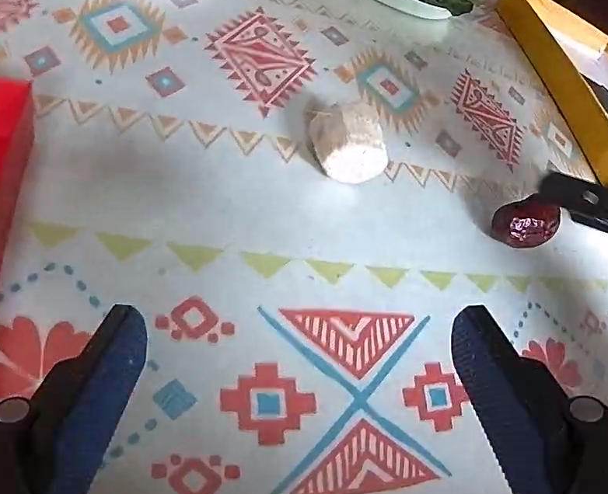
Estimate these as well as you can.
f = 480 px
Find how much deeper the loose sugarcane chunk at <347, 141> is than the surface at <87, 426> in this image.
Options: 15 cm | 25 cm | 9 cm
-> 15 cm
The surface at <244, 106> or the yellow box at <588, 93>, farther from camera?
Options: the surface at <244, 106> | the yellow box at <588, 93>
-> the yellow box at <588, 93>
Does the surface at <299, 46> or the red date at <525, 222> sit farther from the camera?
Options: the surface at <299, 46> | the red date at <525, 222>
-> the surface at <299, 46>
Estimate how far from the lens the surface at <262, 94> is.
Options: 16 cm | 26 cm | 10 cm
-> 26 cm
